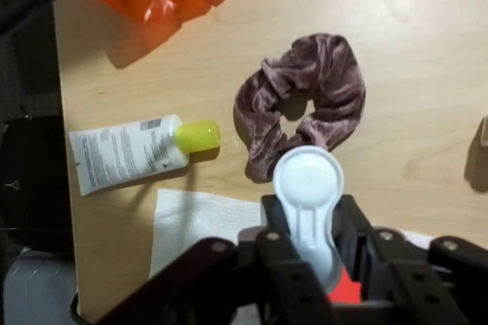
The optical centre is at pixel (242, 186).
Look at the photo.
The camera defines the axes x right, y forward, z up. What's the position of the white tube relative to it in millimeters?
(-91, 290, 24)
